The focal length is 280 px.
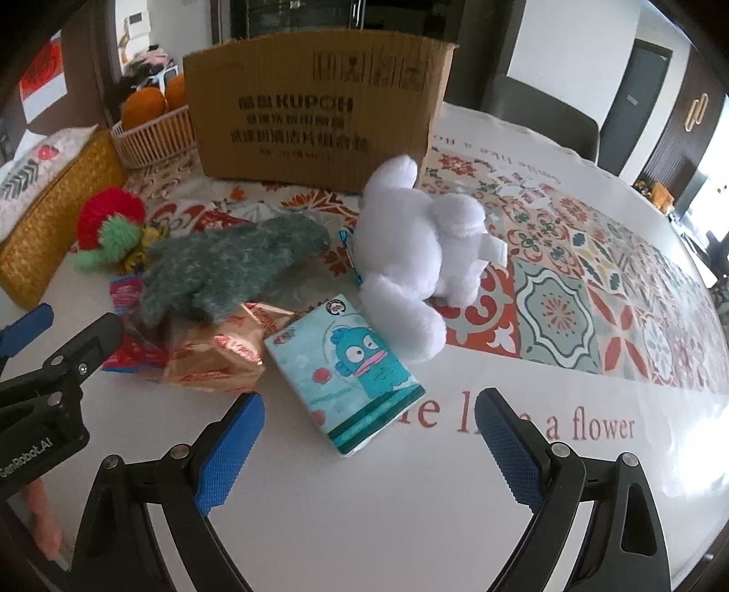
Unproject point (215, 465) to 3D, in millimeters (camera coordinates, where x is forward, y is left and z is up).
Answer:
(66, 45, -45)

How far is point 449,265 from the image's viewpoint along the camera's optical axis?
0.157 metres

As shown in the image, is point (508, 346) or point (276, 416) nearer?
point (276, 416)

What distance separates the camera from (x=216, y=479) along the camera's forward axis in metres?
0.064

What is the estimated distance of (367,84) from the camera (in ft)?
0.490

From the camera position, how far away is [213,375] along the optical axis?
11.4 centimetres

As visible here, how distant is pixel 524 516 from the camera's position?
118 mm

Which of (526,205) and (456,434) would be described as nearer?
(456,434)

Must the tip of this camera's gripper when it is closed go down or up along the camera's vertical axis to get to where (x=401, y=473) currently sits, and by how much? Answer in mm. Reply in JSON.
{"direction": "down", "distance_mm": 49}

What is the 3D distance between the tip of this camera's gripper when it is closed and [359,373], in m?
0.010

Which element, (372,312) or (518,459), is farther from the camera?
(372,312)

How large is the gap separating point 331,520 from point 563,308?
0.234 m

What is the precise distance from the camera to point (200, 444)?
0.069m

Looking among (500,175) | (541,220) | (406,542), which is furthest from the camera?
(500,175)

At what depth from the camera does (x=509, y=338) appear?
18.1 cm

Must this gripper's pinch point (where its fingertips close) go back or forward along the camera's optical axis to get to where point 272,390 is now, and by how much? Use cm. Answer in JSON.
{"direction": "forward", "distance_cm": 2.1}

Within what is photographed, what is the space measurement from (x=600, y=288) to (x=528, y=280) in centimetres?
10.9

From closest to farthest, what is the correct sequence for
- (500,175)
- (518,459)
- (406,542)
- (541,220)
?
(518,459), (406,542), (541,220), (500,175)

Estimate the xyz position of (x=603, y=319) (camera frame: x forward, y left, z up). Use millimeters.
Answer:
(199, -225, -6)

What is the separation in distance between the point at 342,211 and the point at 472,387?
0.176 metres

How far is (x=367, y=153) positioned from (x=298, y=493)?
24.1 cm

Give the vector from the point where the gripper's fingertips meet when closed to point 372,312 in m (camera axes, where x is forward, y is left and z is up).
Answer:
(0.018, -0.001, 0.037)

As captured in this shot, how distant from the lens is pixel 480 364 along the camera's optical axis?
0.555ft

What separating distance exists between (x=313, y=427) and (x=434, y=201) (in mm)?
150

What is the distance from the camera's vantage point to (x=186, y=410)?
0.448 ft

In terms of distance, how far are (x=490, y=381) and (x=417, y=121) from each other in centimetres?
18.8

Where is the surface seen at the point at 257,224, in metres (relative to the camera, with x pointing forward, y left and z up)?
(0.173, 0.075, 0.060)
